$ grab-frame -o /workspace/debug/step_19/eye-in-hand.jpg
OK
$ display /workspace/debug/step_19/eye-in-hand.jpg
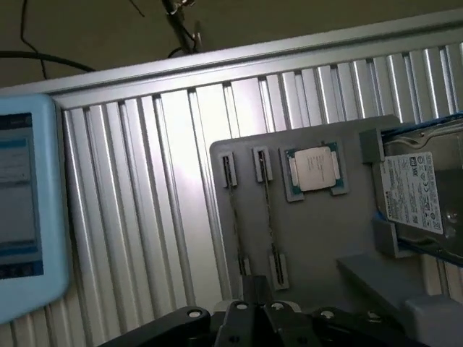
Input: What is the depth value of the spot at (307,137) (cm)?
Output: It's about 30.5cm away.
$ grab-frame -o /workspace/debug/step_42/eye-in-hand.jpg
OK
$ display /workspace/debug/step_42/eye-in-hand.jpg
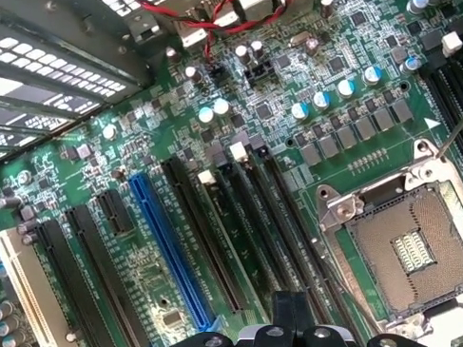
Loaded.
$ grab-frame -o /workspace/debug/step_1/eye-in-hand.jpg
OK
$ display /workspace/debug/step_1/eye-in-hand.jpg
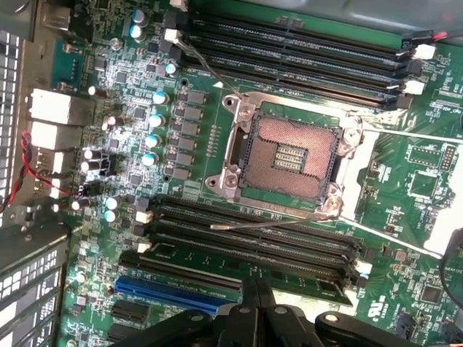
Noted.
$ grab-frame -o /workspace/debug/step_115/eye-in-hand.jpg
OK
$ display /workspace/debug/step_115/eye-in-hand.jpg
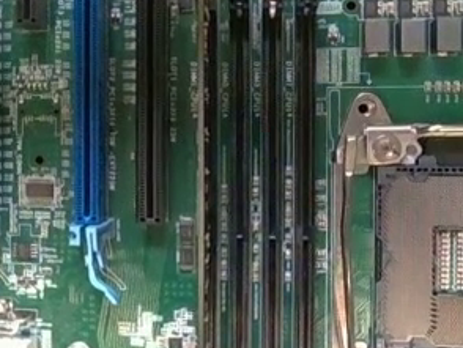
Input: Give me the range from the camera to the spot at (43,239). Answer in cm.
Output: It's 20.8cm away.
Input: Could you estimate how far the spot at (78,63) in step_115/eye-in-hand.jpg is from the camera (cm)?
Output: It's roughly 19.6cm from the lens.
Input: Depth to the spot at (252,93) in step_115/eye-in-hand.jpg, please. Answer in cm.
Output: 20.1cm, roughly.
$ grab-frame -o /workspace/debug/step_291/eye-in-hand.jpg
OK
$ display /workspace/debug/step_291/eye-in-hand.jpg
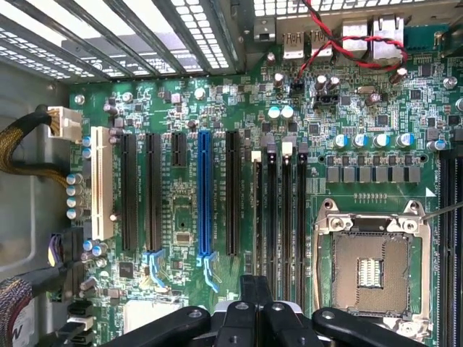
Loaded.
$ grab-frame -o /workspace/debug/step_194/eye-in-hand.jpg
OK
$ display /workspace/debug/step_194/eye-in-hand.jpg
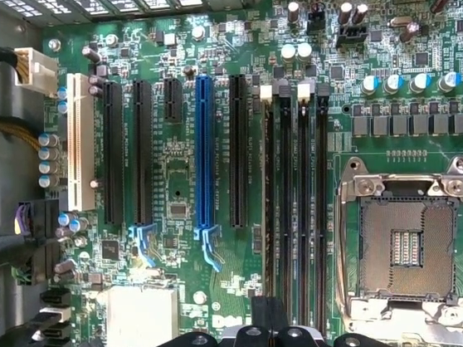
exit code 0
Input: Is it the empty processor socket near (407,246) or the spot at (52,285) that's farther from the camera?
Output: Looks like the spot at (52,285).
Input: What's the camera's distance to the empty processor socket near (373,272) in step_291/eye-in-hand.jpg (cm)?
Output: It's about 19.7cm away.
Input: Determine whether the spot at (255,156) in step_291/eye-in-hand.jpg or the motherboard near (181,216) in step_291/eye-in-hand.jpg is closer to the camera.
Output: It's the spot at (255,156) in step_291/eye-in-hand.jpg.
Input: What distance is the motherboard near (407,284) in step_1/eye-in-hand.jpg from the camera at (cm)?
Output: Estimated at 20.1cm.
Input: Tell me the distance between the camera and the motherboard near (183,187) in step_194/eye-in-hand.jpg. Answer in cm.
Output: I'd estimate 20.8cm.
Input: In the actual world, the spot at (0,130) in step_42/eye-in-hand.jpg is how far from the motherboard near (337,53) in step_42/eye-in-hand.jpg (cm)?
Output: I get 17.3cm.
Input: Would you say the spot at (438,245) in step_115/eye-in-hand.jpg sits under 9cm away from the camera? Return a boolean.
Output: false
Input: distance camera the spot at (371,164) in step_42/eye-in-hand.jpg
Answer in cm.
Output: It's about 19.3cm away.
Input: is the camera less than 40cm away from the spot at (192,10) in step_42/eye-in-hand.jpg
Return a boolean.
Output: true
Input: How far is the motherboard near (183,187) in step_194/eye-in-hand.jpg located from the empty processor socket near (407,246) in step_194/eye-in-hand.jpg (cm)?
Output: Best guess: 13.7cm.
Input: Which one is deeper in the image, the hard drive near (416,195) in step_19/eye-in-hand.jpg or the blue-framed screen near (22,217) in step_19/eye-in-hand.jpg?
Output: The blue-framed screen, it's more distant.
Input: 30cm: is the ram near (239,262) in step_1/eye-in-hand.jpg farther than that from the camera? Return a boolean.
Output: false
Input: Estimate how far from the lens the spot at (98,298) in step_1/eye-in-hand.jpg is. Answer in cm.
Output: 21.8cm, roughly.
